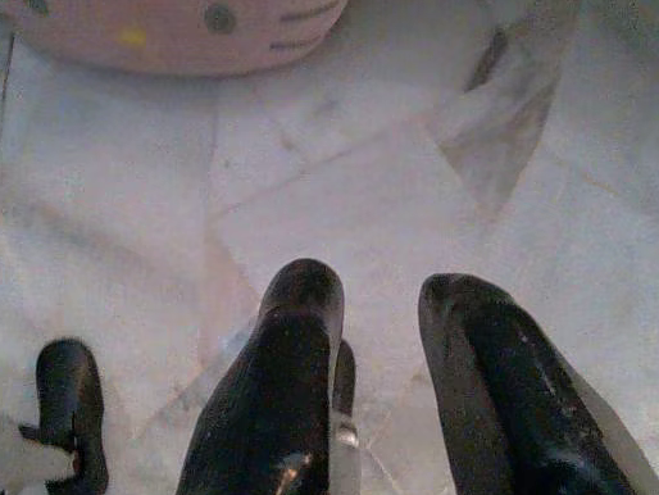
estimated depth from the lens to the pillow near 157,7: 490 mm
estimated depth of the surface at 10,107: 640 mm
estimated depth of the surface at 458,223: 658 mm
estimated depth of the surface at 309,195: 649 mm
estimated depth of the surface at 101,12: 502 mm
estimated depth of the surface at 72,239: 626 mm
